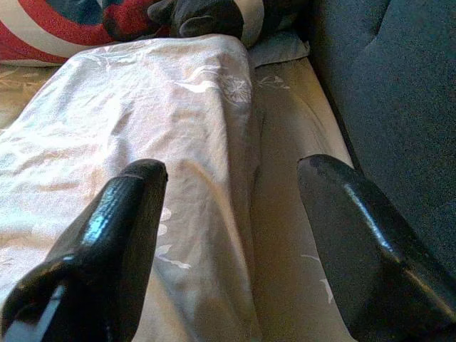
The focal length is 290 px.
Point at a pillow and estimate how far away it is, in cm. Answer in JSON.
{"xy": [246, 19], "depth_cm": 54.1}
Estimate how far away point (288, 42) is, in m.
0.661
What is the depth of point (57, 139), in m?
0.378
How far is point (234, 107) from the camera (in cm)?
38.8
